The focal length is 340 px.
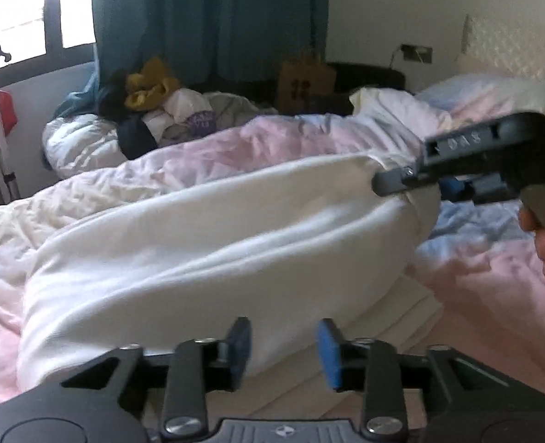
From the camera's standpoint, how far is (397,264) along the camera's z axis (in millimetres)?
244

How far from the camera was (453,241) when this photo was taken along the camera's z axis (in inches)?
16.24

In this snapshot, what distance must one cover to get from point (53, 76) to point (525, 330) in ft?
5.786

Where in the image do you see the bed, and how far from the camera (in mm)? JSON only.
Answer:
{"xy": [489, 255], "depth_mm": 394}

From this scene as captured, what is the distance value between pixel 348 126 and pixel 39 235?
652mm

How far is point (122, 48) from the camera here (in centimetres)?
126.8

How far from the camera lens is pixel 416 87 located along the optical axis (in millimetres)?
1690

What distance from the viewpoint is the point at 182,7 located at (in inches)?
56.16

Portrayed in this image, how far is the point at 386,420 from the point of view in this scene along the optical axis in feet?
0.195

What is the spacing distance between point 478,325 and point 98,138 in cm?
116.4

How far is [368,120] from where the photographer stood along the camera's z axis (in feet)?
2.690

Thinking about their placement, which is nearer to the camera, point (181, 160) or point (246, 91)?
point (181, 160)

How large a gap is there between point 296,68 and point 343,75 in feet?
0.900

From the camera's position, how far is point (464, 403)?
0.060 m

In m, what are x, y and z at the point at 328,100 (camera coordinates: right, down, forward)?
(0.220, -0.482, 1.317)

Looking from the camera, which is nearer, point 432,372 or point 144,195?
point 432,372

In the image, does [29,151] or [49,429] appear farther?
[29,151]

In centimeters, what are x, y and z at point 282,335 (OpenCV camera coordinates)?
(0.6, 6.7, 19.8)
